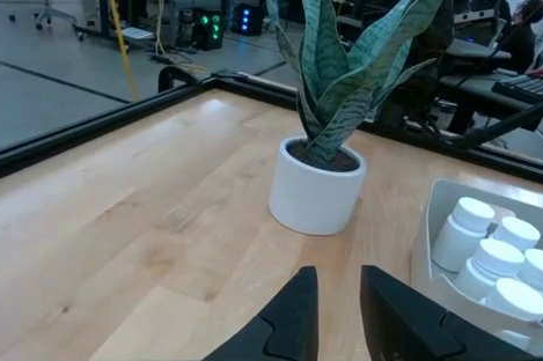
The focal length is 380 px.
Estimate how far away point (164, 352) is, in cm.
25.2
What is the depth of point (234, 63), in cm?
446.8
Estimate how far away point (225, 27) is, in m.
5.21
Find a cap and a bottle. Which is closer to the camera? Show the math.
Cap: pixel (515, 300), depth ≈ 25.5 cm
Bottle: pixel (469, 219), depth ≈ 35.4 cm
Compare the depths: 25.5 < 35.4
Closer to the camera: cap
